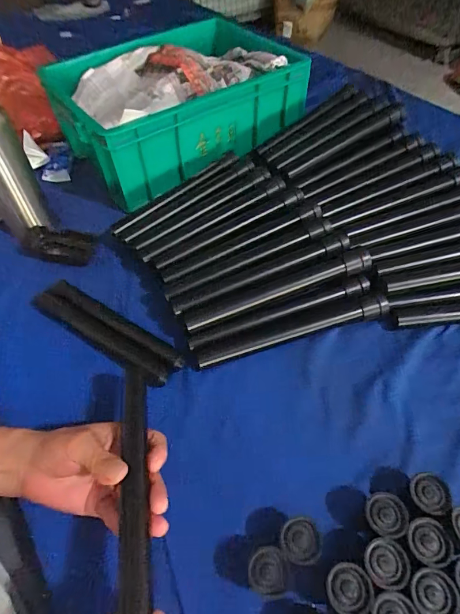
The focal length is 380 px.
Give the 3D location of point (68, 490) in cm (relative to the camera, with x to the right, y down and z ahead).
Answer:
(-14.8, 16.9, 35.1)

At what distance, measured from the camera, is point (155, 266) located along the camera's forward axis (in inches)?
20.50

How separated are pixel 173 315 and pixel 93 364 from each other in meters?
0.114

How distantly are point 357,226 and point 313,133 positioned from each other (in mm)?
206

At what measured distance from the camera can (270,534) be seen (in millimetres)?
348

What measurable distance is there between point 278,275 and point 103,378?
0.249m

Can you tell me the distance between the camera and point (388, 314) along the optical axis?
47.8cm

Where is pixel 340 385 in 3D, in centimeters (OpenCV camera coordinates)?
(12.7, 9.0, 43.8)

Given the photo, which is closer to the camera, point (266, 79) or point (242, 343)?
point (242, 343)

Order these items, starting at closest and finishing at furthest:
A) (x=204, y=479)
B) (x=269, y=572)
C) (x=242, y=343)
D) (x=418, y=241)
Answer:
(x=269, y=572) < (x=204, y=479) < (x=242, y=343) < (x=418, y=241)

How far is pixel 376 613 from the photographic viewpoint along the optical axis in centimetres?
29.1

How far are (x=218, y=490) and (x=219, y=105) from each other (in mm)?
538

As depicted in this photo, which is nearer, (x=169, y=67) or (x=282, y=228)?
(x=282, y=228)

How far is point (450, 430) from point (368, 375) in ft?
0.322

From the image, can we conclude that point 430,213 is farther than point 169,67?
No

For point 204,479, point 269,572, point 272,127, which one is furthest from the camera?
point 272,127

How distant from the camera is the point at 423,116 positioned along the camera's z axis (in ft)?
2.221

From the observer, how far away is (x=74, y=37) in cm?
111.6

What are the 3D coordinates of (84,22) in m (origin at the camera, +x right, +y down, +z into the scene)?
(-0.434, -0.850, 1.139)

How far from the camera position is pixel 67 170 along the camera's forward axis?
2.223ft

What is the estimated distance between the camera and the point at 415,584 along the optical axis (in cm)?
30.1

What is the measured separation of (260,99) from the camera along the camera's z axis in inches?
25.05

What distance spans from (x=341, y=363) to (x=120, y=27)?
117.6cm
